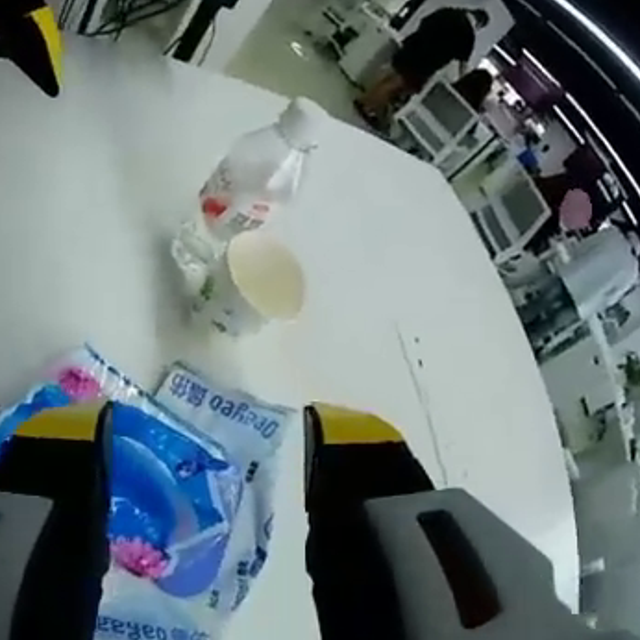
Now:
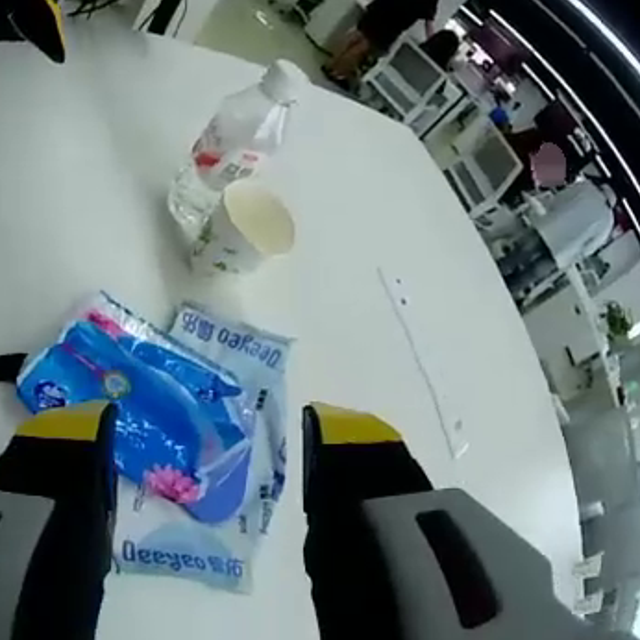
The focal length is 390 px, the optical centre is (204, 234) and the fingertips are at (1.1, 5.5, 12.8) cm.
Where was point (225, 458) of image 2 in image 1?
[199, 538]
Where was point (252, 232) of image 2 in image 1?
[255, 293]
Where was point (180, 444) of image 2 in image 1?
[152, 518]
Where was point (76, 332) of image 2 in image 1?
[44, 395]
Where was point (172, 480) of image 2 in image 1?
[140, 553]
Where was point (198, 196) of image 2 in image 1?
[203, 245]
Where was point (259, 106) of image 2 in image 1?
[275, 150]
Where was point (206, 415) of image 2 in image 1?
[183, 493]
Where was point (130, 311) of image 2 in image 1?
[114, 369]
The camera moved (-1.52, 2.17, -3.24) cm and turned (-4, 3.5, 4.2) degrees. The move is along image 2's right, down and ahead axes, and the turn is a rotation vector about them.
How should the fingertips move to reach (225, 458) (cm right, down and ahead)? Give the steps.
In image 1: (199, 538)
Lens distortion: too large to triangulate
Estimated depth: about 22.1 cm
Right of the camera: about 1.3 cm
Down from the camera: about 14.4 cm
From the fingertips = (right, down, depth) - fingertips = (1.3, 14.4, 22.1) - (1.1, 5.5, 12.8) = (0.2, 8.9, 9.3) cm
Would closing now pinch that exact spot? no
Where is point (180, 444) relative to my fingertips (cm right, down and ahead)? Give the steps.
In image 1: (152, 518)
Lens distortion: too large to triangulate
Estimated depth: about 22.4 cm
Right of the camera: about -1.6 cm
Down from the camera: about 13.5 cm
From the fingertips = (right, down, depth) - fingertips = (-1.6, 13.5, 22.4) - (1.1, 5.5, 12.8) = (-2.7, 8.0, 9.6) cm
Would closing now pinch that exact spot? no
